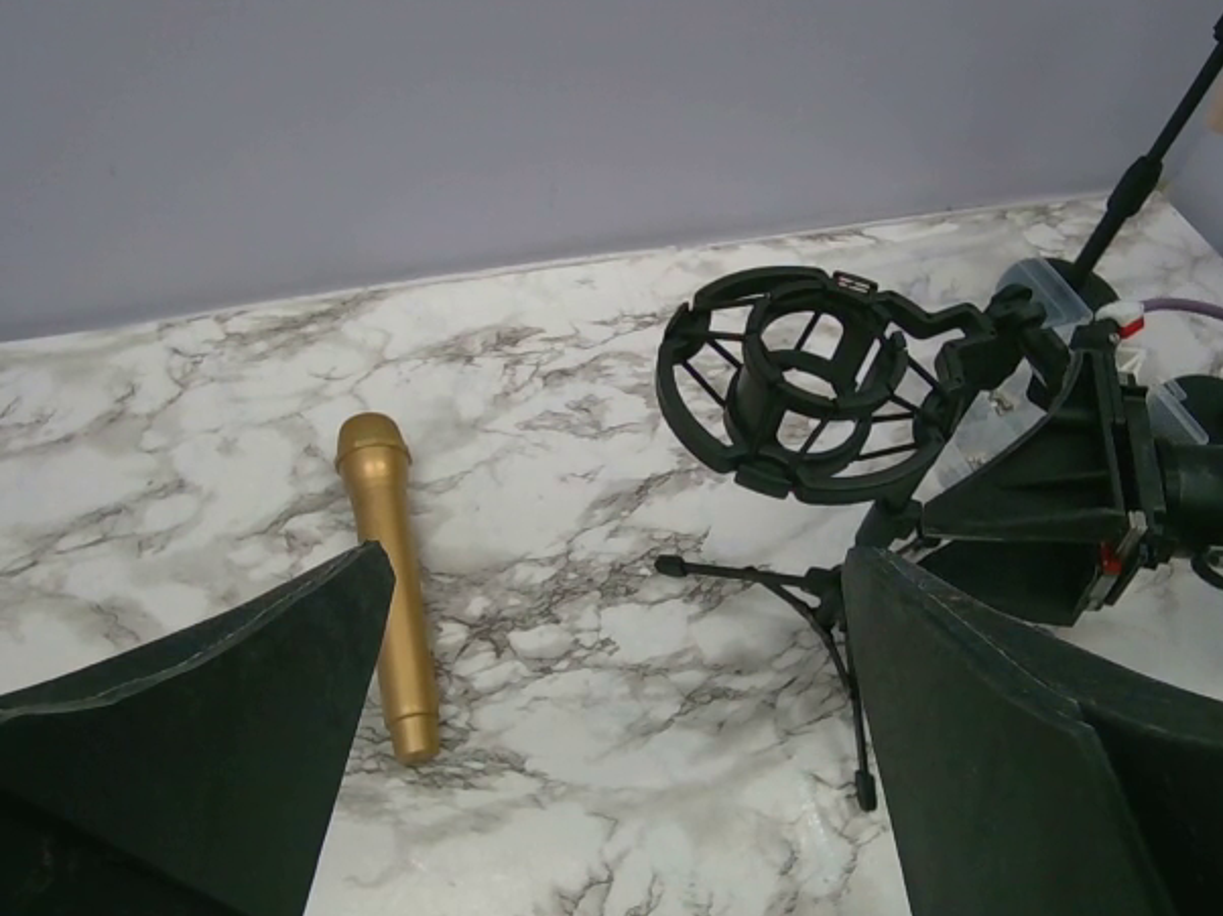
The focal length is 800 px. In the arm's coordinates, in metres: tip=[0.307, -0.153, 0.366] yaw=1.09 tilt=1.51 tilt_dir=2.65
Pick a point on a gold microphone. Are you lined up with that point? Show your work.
Gold microphone: at (372, 462)
Where the gripper would land if lowered straight down: (589, 887)
Gap right in the picture ≈ -0.154 m
Gap up in the picture ≈ 0.242 m
Picture right, in the arm's axes = (cos(yaw), sin(yaw)) = (cos(1.09), sin(1.09)) = (0.462, 0.887)
Picture up, in the arm's axes = (-sin(yaw), cos(yaw)) = (-0.887, 0.462)
Move = gap right · picture right + gap up · picture up = -0.154 · (0.462, 0.887) + 0.242 · (-0.887, 0.462) = (-0.286, -0.025) m
Target = tip + move = (0.307, -0.153) + (-0.286, -0.025) = (0.021, -0.178) m
Distance to move = √((-0.286)² + (-0.025)²) = 0.287 m
Lined up (within 0.02 m)? 0.287 ≥ 0.02, so no
